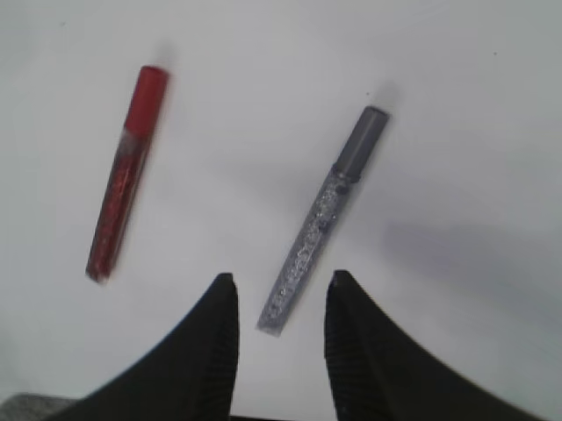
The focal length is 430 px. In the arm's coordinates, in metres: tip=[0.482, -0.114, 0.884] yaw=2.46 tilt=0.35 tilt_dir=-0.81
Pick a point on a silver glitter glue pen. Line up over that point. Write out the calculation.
Silver glitter glue pen: at (325, 215)
Spot straight below the gripper: (338, 184)
Error right in the picture ≈ -0.006 m
Error up in the picture ≈ -0.015 m
Picture right, in the arm's axes = (cos(yaw), sin(yaw)) = (cos(2.46), sin(2.46)) = (-0.777, 0.630)
Picture up, in the arm's axes = (-sin(yaw), cos(yaw)) = (-0.630, -0.777)
Move = error right × picture right + error up × picture up = -0.006 × (-0.777, 0.630) + (-0.015) × (-0.630, -0.777) = (0.014, 0.008) m
New position = tip + move = (0.482, -0.114) + (0.014, 0.008) = (0.496, -0.106) m
Length of the move = √(0.014² + 0.008²) = 0.016 m
Lined up before moving (within 0.02 m)? 0.016 < 0.02, so yes
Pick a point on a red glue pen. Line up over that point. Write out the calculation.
Red glue pen: at (127, 172)
Spot straight below the gripper: (338, 184)
Error right in the picture ≈ -0.111 m
Error up in the picture ≈ -0.005 m (measured parallel to the ground, though from here the point appears above the landing spot)
Picture right, in the arm's axes = (cos(yaw), sin(yaw)) = (cos(2.46), sin(2.46)) = (-0.777, 0.630)
Picture up, in the arm's axes = (-sin(yaw), cos(yaw)) = (-0.630, -0.777)
Move = error right × picture right + error up × picture up = -0.111 × (-0.777, 0.630) + (-0.005) × (-0.630, -0.777) = (0.089, -0.066) m
New position = tip + move = (0.482, -0.114) + (0.089, -0.066) = (0.571, -0.180) m
Length of the move = √(0.089² + (-0.066)²) = 0.111 m
Lined up before moving (within 0.02 m)? 0.111 ≥ 0.02, so no
